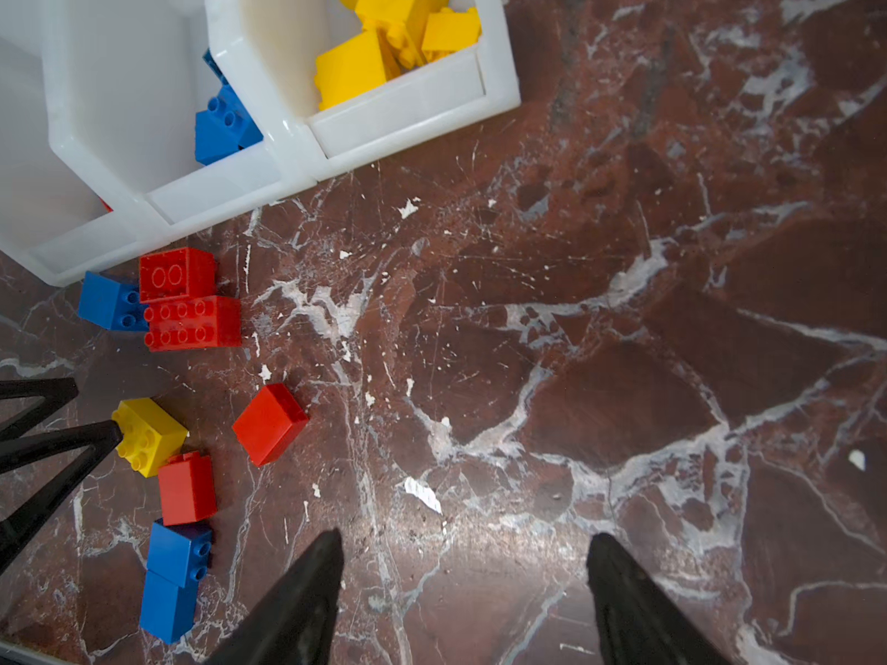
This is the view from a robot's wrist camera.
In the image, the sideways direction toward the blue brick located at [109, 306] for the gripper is left.
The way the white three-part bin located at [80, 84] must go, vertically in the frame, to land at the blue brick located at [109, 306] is down.
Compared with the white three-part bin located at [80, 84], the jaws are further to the right in the image.
